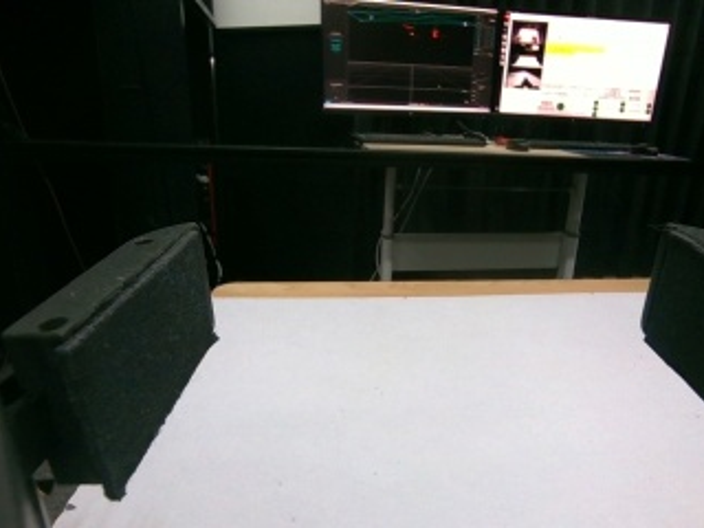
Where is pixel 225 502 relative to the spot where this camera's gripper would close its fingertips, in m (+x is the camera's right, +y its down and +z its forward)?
(-0.078, 0.111, 0.119)

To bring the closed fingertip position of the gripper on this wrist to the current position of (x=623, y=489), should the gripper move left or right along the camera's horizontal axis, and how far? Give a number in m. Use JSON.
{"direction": "right", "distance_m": 0.120}

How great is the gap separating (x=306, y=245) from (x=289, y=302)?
71.09 inches

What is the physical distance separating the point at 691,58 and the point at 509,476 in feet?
8.34

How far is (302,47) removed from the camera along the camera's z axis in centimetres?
196.5

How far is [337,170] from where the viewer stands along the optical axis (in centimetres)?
213.9

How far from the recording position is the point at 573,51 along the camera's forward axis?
1.71 m

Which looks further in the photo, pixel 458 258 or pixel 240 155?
pixel 458 258

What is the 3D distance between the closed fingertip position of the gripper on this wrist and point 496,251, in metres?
2.06

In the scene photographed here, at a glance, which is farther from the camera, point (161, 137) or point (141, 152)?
point (161, 137)

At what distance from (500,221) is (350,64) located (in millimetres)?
1051

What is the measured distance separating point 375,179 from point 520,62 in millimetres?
764

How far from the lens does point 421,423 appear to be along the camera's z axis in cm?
28.6

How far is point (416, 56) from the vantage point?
169.9 centimetres

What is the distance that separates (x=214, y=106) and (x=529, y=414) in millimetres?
2108

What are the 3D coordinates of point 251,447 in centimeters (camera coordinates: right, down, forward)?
(-5.4, 10.1, 26.8)

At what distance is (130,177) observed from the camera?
1430mm

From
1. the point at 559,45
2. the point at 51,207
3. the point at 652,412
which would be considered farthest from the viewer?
the point at 559,45

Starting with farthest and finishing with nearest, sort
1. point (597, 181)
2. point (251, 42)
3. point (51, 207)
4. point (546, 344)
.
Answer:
point (597, 181)
point (251, 42)
point (51, 207)
point (546, 344)

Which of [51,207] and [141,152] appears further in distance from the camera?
[51,207]

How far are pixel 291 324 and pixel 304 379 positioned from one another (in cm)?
9.4

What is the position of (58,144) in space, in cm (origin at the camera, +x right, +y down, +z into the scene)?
(-68.6, -28.2, 117.7)

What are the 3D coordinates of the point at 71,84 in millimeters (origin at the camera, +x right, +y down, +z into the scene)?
(-678, -437, 1216)

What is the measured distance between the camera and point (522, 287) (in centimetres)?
55.8

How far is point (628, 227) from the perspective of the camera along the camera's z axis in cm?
224.6

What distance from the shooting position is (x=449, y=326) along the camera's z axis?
16.48 inches

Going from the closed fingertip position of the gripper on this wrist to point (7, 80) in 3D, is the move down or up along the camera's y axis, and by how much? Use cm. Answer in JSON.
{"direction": "up", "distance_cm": 43.8}
